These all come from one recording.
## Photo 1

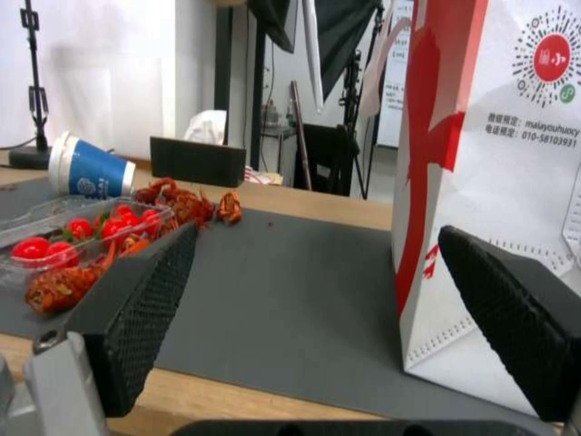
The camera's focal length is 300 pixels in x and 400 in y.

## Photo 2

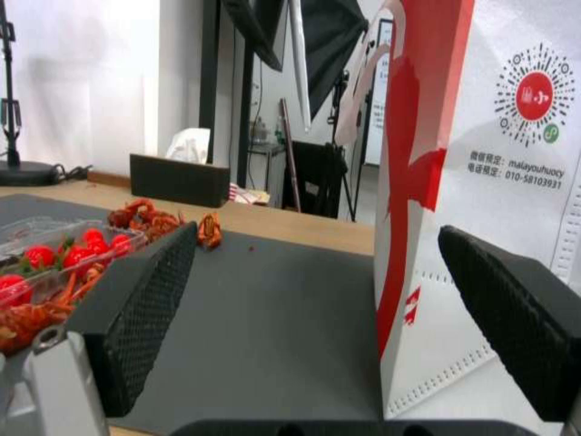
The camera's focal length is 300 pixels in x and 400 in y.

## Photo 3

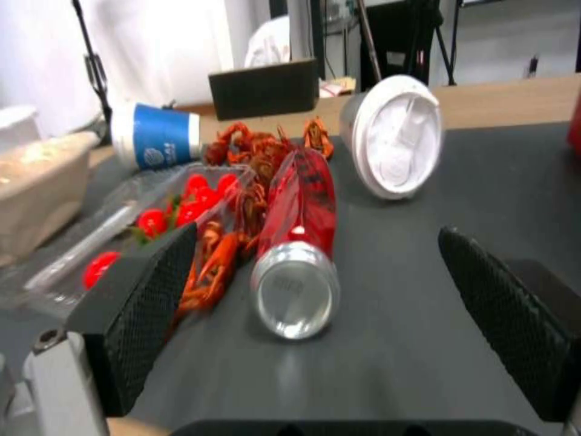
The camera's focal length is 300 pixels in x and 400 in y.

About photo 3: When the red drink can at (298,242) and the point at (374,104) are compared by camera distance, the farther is the point at (374,104).
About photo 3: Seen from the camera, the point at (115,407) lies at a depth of 7.1 centimetres.
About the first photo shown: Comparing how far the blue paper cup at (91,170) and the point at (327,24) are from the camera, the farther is the point at (327,24).
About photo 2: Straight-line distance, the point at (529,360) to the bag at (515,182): 14.2 centimetres.
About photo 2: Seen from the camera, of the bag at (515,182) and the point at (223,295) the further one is the point at (223,295).
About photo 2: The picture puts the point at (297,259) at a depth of 51.2 centimetres.
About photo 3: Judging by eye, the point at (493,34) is 230.1 centimetres from the camera.
